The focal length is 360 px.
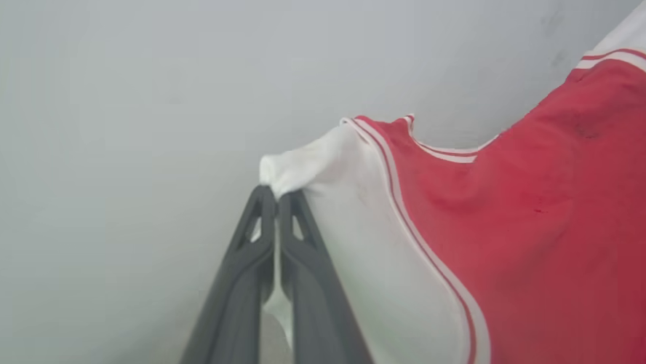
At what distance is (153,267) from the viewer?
56.0 centimetres

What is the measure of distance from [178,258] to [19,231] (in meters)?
0.23

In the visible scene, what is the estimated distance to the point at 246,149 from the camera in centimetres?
53.3

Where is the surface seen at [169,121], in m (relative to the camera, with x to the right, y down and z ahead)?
(-0.215, -0.085, 0.475)

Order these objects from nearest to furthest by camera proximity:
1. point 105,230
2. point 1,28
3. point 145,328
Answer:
point 1,28 < point 105,230 < point 145,328

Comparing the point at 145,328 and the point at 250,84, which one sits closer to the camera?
the point at 250,84

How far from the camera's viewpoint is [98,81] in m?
0.42

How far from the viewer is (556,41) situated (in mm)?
667

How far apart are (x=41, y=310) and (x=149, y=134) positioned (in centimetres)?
34.3

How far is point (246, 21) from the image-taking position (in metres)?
0.46

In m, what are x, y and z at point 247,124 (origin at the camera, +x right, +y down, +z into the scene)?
(-0.112, -0.086, 0.518)

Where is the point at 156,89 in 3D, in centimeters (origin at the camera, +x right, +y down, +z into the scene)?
(-22.2, -12.4, 45.2)

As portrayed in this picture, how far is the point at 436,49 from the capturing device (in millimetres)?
582

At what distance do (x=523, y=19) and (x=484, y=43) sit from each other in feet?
0.28

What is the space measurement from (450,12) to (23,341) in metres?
0.87

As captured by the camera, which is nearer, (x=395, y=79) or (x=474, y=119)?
(x=395, y=79)

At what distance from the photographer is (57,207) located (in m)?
0.46

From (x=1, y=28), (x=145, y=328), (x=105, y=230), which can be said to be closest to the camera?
(x=1, y=28)

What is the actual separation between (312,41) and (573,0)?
1.624 ft

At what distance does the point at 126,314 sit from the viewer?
1.898ft

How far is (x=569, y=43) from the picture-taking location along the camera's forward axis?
67.7cm

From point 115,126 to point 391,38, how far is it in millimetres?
420
